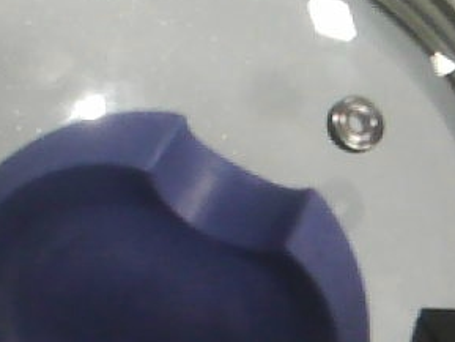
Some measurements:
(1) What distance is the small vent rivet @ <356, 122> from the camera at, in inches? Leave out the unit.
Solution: 6
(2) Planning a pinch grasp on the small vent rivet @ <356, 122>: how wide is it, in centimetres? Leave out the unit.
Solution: 1
